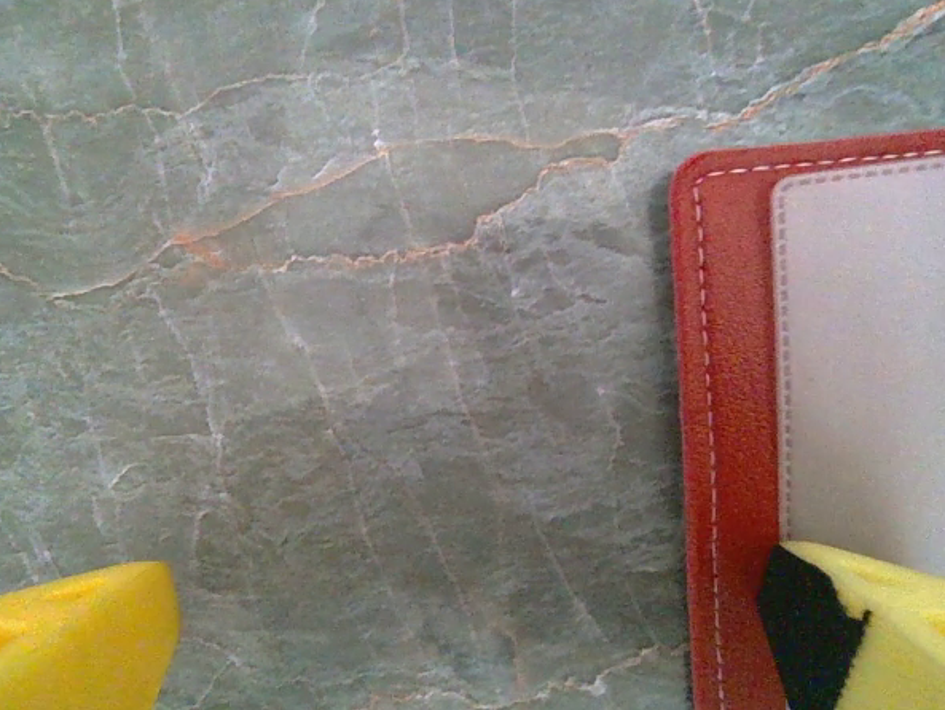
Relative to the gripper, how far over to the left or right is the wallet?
Maybe 5 centimetres right.

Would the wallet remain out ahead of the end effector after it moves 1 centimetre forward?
yes

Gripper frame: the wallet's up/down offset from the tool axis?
Should be 4 centimetres up.

